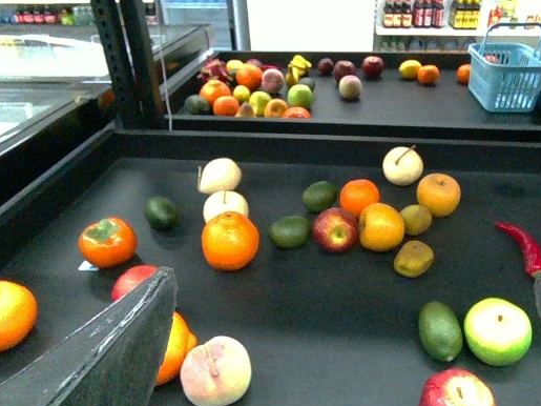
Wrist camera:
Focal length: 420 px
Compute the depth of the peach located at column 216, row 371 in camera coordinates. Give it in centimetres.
Approx. 49.3cm.
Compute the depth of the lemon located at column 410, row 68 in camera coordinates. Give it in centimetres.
Approx. 205.5cm.
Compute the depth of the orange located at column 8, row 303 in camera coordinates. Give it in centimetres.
Approx. 56.5cm.
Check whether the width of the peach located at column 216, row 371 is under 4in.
Yes.
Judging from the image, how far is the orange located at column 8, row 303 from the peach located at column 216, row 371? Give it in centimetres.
Approx. 31.6cm.
